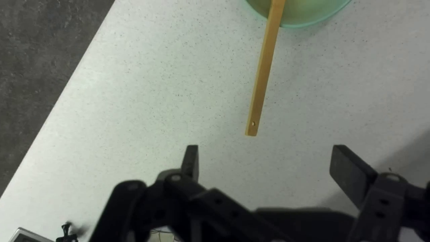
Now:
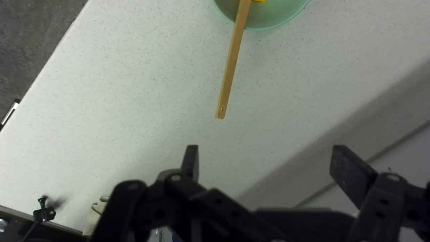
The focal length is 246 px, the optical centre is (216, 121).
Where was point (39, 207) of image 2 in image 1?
[62, 234]
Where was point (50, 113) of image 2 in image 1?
[73, 134]
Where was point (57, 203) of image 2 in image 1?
[81, 231]
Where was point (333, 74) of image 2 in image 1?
[395, 83]
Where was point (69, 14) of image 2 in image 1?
hidden
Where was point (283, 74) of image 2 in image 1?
[329, 84]
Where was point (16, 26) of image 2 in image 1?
[65, 57]
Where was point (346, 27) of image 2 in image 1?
[411, 22]
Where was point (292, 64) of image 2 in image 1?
[341, 71]
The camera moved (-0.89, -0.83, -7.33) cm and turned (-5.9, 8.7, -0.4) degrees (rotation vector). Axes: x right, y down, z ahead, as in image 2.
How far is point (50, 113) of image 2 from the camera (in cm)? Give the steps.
In image 1: (73, 134)
Lens distortion: small
Corrected for the turn = (73, 134) rotated by (5.9, -8.7, 0.4) degrees = (18, 107)
Shift in x = 18 - 50 = -32 px
Pixels from centre = 18 - 216 = -198 px
Depth = (focal length × move right - pixels from centre × move ahead) / shift = (246 × (-0.89) - (-198) × (-7.33)) / (-32) = (-218.94 - 1451.34) / (-32) = -1670.28 / (-32) = 52.2 cm
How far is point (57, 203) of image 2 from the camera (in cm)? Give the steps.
In image 1: (81, 231)
Lens distortion: small
Corrected for the turn = (81, 231) rotated by (5.9, -8.7, 0.4) degrees = (34, 210)
Shift in x = 34 - 57 = -23 px
Pixels from centre = 34 - 216 = -182 px
Depth = (focal length × move right - pixels from centre × move ahead) / shift = (246 × (-0.89) - (-182) × (-7.33)) / (-23) = (-218.94 - 1334.06) / (-23) = -1553 / (-23) = 67.5 cm
